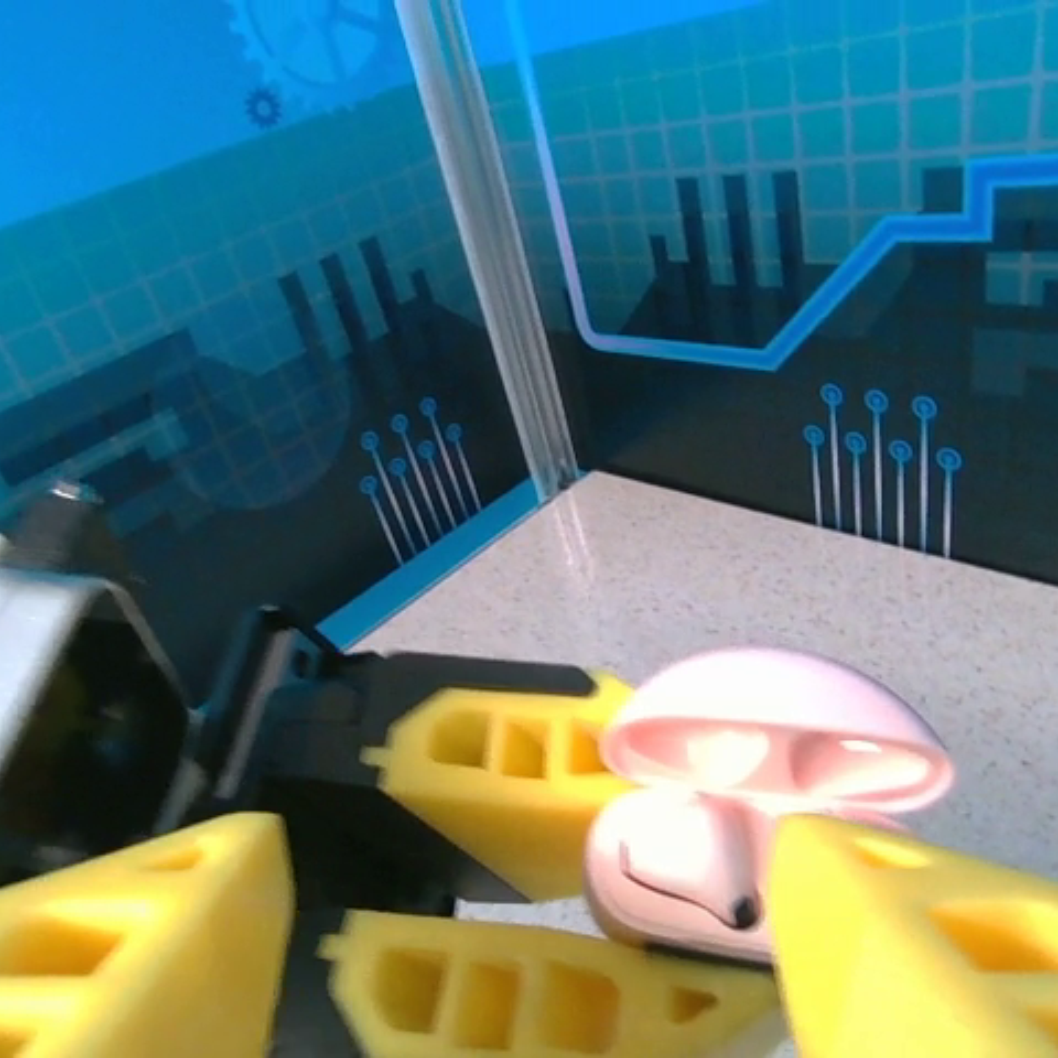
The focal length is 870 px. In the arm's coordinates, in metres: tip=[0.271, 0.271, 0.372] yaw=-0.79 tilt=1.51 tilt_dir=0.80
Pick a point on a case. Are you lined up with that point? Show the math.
Case: pixel (739, 739)
Where the gripper would land if lowered straight down: (596, 1048)
Error right in the image ≈ 0.027 m
Error up in the image ≈ 0.026 m
Image right, in the arm's axes = (cos(yaw), sin(yaw)) = (cos(-0.79), sin(-0.79)) = (0.704, -0.710)
Image up, in the arm's axes = (-sin(yaw), cos(yaw)) = (0.710, 0.704)
Move = error right × image right + error up × image up = 0.027 × (0.704, -0.710) + 0.026 × (0.710, 0.704) = (0.037, -0.001) m
New position = tip + move = (0.271, 0.271) + (0.037, -0.001) = (0.308, 0.270) m
Distance to move = √(0.037² + (-0.001)²) = 0.037 m
Lined up (within 0.02 m)? 0.037 ≥ 0.02, so no
